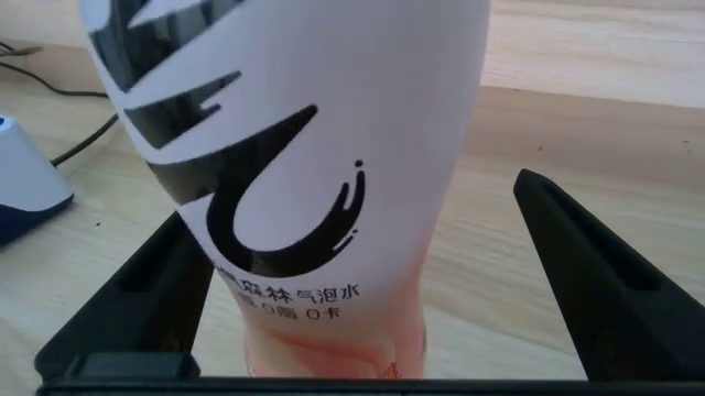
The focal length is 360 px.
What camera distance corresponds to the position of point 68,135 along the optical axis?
411mm

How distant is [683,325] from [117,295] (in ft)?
0.365

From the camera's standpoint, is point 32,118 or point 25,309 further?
point 32,118

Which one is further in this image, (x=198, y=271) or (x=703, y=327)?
(x=198, y=271)

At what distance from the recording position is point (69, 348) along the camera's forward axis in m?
0.063

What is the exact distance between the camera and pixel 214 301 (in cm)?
21.8

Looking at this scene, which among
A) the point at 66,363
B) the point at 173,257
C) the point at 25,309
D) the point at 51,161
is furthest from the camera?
the point at 51,161

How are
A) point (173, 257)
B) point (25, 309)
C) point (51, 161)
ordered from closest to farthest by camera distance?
point (173, 257)
point (25, 309)
point (51, 161)

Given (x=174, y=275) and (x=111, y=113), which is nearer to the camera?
(x=174, y=275)

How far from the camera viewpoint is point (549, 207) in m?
0.102

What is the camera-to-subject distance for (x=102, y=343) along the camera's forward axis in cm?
6.4

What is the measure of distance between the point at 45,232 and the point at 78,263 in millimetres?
53

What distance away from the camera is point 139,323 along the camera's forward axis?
6.8 centimetres

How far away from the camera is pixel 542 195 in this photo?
0.107 meters

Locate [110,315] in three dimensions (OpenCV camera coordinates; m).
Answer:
(-0.047, 0.023, 0.069)

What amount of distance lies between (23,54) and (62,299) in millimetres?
610

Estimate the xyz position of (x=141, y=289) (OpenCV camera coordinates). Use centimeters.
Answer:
(-4.6, 2.0, 7.8)

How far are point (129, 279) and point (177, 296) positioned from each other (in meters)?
0.011

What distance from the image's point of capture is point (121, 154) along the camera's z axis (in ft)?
1.230

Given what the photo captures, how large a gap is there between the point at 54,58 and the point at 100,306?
714 mm

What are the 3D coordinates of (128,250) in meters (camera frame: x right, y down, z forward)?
(-0.165, 0.040, 0.264)

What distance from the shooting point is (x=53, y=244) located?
0.267 metres
